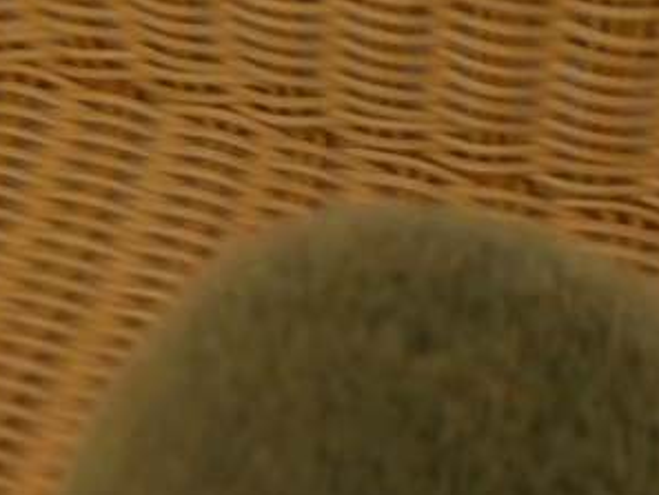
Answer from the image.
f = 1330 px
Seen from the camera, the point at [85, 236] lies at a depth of thirty-two centimetres.
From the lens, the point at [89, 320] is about thirty-one centimetres away.
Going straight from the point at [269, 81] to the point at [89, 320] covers seven centimetres.
